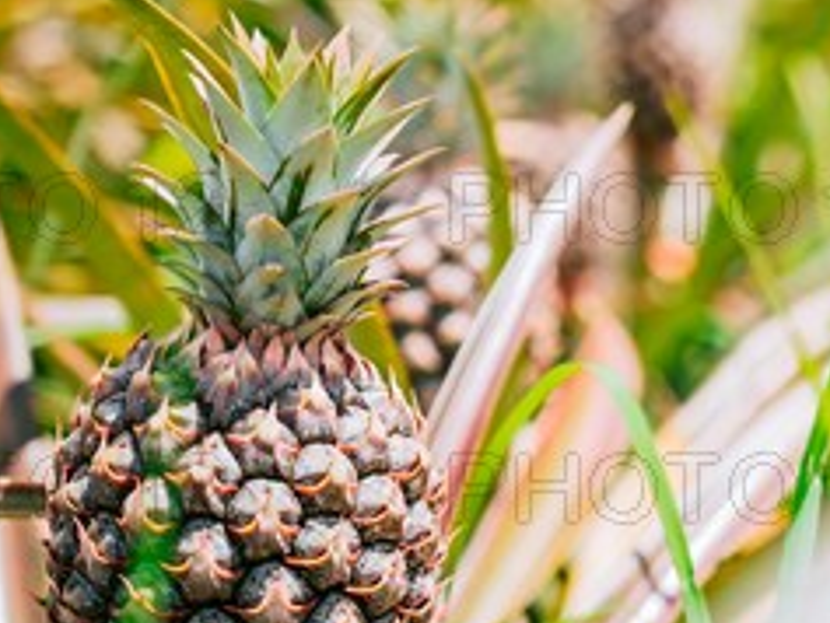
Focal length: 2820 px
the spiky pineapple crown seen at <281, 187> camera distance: 35.3 in.
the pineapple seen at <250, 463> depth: 34.5 in.
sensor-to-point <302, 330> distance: 35.6 in.
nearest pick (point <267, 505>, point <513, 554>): Point <267, 505>.
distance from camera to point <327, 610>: 34.6 in.
